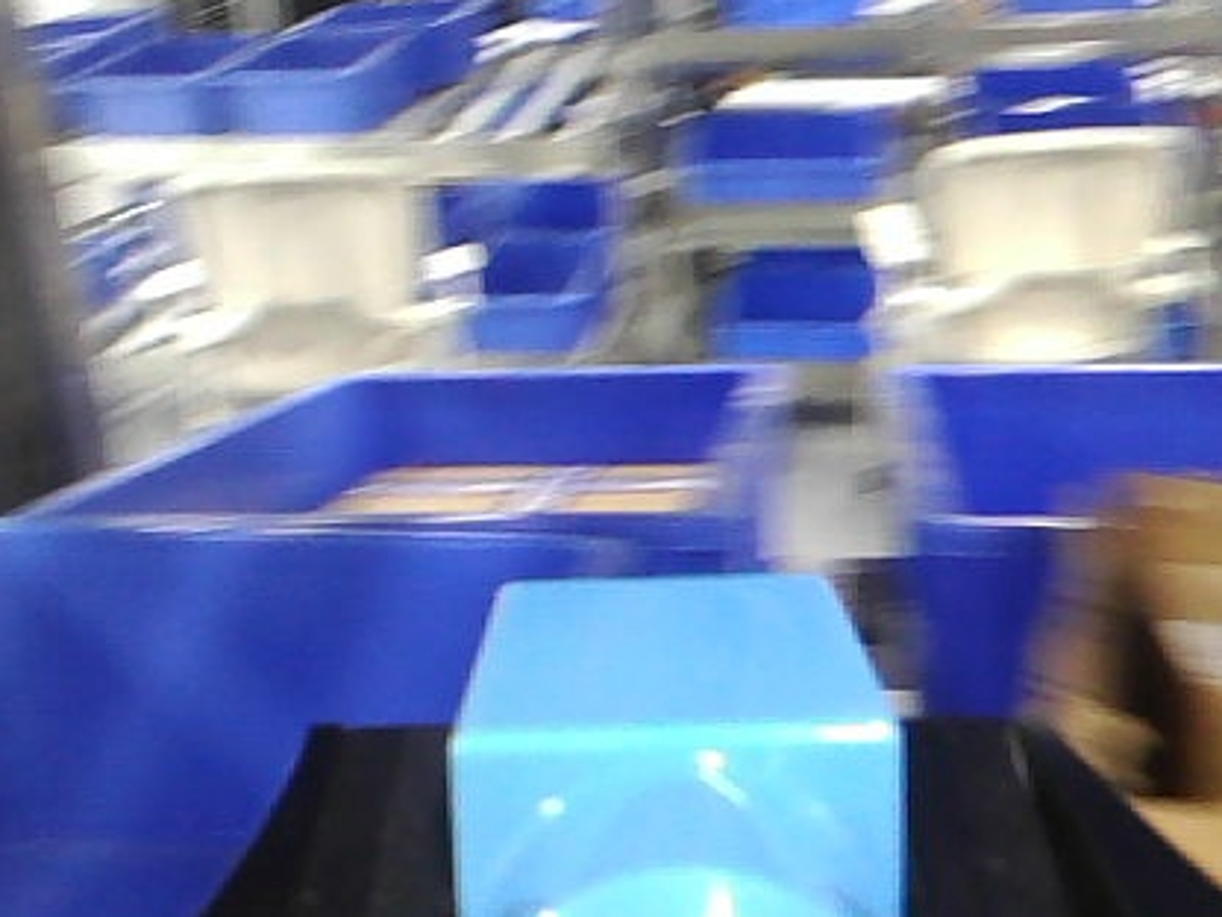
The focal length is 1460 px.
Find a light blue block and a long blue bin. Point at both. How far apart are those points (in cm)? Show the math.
Light blue block: at (680, 753), depth ≈ 10.0 cm
Long blue bin: at (1017, 451), depth ≈ 103.4 cm
Gap across the image ≈ 24.8 cm
Depth gap = 103.4 − 10.0 = 93.4 cm
Straight-line distance = √(gap across the image² + depth gap²) = √(24.8² + 93.4²) = 96.6 cm
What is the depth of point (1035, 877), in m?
0.101
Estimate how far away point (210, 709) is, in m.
0.679
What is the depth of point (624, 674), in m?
0.108
